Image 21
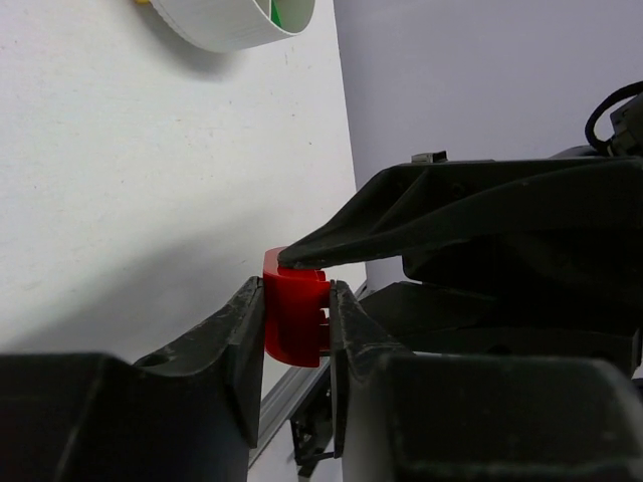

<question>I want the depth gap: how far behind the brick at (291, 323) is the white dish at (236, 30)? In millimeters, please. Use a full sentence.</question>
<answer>The extra depth of the white dish at (236, 30) over the brick at (291, 323) is 159 mm.</answer>
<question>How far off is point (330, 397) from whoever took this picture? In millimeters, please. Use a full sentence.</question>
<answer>The z-distance from the camera to point (330, 397) is 553 mm.</answer>
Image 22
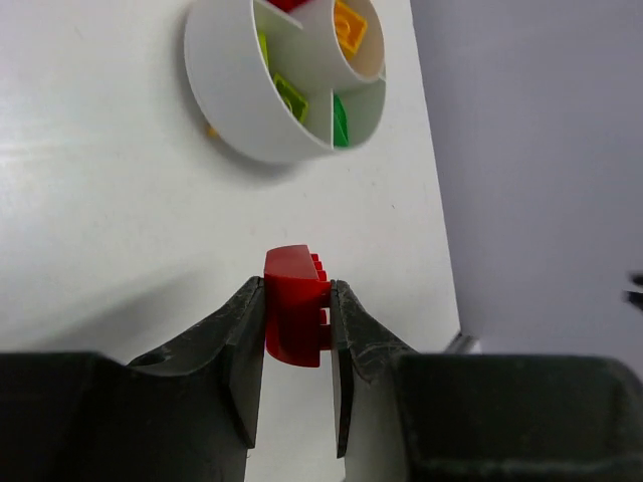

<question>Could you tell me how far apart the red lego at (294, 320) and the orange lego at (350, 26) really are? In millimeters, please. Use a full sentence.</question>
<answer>The actual distance between the red lego at (294, 320) and the orange lego at (350, 26) is close to 223 mm.</answer>
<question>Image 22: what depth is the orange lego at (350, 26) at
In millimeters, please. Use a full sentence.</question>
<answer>Seen from the camera, the orange lego at (350, 26) lies at a depth of 268 mm.</answer>
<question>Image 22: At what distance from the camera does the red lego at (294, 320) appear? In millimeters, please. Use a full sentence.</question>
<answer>The red lego at (294, 320) sits 135 mm from the camera.</answer>
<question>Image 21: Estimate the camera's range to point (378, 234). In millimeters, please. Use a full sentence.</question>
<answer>Point (378, 234) is at a depth of 145 mm.</answer>
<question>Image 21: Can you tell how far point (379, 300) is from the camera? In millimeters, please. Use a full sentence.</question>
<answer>The z-distance from the camera to point (379, 300) is 182 mm.</answer>
